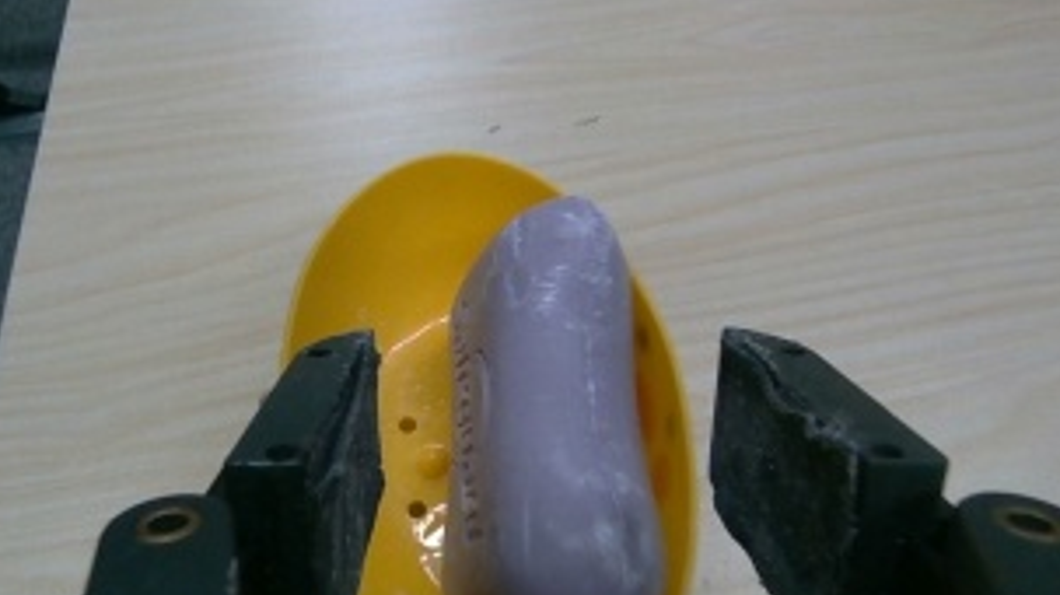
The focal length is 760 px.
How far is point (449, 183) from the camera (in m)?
0.183
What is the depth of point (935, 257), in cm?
23.7
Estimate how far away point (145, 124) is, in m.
0.264
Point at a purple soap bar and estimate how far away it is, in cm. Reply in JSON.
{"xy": [554, 558], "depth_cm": 11.4}
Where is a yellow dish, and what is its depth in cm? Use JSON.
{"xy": [407, 236], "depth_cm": 18.0}
